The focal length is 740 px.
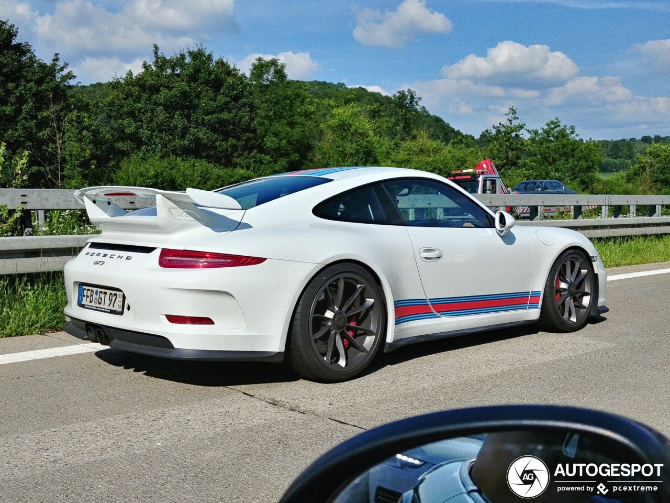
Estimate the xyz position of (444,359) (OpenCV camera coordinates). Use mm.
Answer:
(770, 763, 5230)

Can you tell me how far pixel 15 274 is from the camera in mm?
6156

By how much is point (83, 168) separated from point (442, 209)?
47228mm

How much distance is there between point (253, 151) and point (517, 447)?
63571 mm

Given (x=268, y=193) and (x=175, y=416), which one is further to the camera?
(x=268, y=193)

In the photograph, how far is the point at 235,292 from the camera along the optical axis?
4113mm

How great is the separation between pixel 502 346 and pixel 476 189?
16176 mm

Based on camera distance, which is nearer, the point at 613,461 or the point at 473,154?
the point at 613,461

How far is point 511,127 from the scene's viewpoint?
71.1m

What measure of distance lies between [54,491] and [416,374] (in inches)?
98.7

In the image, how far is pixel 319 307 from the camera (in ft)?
14.6

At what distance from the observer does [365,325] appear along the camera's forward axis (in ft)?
15.3

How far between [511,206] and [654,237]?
406 centimetres

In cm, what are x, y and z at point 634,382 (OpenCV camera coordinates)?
(186, 81, 461)

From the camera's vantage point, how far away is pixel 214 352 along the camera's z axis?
4.09 m

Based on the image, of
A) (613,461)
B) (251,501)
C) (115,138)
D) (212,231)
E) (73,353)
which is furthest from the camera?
(115,138)

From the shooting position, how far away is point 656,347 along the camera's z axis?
18.5ft

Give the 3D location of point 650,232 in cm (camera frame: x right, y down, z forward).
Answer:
(567, -33, 1331)

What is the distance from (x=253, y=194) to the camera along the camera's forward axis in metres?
4.81

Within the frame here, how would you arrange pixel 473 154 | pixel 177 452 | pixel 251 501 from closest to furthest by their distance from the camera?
pixel 251 501
pixel 177 452
pixel 473 154

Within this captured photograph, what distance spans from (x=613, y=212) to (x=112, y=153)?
2079 inches

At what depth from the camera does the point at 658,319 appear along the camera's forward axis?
6812 mm

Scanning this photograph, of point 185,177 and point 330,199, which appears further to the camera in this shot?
point 185,177
